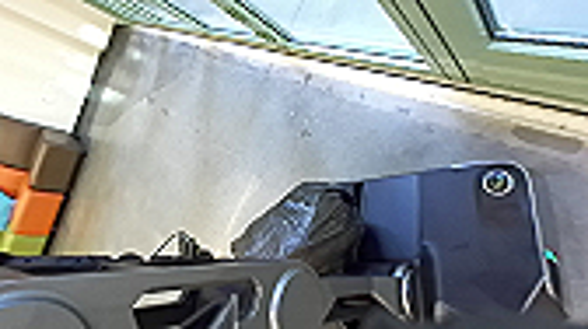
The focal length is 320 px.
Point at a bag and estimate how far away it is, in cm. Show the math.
Position in the image: (302, 225)
Edge pixels: (250, 227), (362, 227)
Apparent span = 362 − 250 = 112 px
True span ≈ 26.9 cm
Depth = focal length × true span / apparent span = 320 × 26.9 / 112 = 76.9 cm
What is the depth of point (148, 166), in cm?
244.1
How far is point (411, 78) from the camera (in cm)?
115.6
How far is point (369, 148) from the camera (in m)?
1.205
